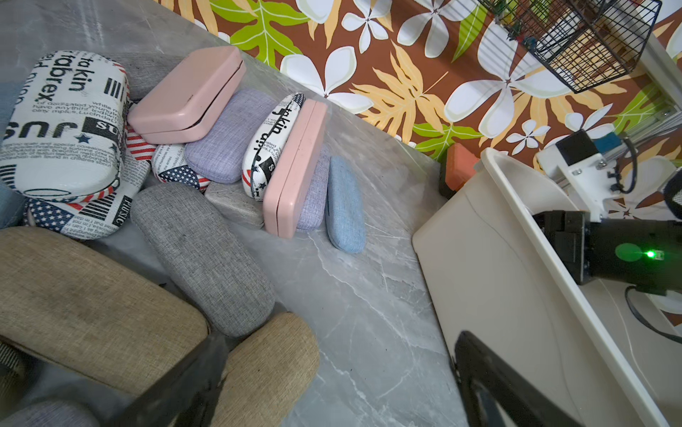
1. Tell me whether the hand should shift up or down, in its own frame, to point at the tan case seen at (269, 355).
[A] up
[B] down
[B]
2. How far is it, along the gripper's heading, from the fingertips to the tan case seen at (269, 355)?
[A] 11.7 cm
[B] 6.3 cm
[B]
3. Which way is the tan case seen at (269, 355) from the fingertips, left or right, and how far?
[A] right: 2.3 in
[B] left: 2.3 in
[B]
